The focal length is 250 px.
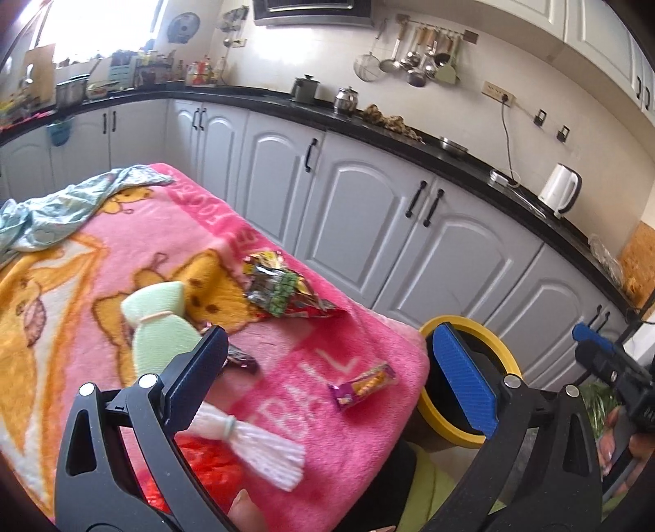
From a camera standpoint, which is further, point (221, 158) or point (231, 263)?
point (221, 158)

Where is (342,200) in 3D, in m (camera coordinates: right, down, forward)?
(0.053, -0.209, 0.864)

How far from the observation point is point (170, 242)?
0.341 m

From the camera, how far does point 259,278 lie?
29.8 cm

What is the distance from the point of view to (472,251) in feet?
2.259

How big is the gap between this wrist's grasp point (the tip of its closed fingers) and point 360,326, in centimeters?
18.9

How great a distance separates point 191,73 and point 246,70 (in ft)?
1.447

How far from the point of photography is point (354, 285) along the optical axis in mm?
991

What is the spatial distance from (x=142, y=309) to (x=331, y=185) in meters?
0.755

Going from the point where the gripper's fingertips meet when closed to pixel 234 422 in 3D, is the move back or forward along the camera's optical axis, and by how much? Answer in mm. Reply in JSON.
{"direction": "forward", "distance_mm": 29}

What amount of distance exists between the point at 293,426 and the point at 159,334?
0.153 meters

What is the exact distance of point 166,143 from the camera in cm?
132.2

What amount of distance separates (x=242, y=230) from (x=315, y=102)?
123.6 cm

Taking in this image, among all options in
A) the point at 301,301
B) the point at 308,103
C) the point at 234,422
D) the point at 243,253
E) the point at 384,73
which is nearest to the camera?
the point at 234,422

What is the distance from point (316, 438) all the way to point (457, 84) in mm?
1386

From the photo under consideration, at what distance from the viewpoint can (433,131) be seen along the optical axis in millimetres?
1056

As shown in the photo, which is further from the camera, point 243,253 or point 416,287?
point 416,287

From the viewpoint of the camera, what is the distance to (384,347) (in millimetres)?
301

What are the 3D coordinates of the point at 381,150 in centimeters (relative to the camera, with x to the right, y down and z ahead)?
(16.8, -33.8, 71.4)

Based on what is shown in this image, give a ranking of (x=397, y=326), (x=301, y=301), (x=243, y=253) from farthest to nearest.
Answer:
1. (x=243, y=253)
2. (x=397, y=326)
3. (x=301, y=301)

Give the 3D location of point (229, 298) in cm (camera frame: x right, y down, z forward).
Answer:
(-12.4, 4.8, 30.0)

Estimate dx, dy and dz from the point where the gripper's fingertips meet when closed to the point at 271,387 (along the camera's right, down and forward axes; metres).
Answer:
(-0.055, 0.092, 0.095)

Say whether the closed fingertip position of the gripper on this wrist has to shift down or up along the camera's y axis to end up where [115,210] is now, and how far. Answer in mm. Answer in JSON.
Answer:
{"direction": "up", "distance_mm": 133}

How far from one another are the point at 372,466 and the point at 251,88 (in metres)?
1.672

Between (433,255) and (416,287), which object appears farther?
(416,287)

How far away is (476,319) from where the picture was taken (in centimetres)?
75.9

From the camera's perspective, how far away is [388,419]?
219 millimetres
